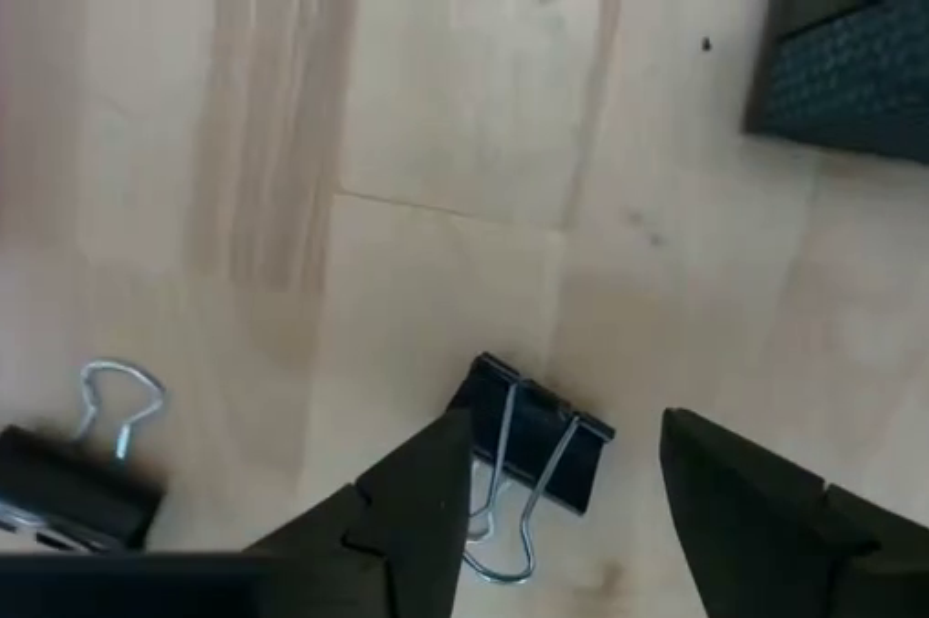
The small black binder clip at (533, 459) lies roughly 2 centimetres from the fingertips.
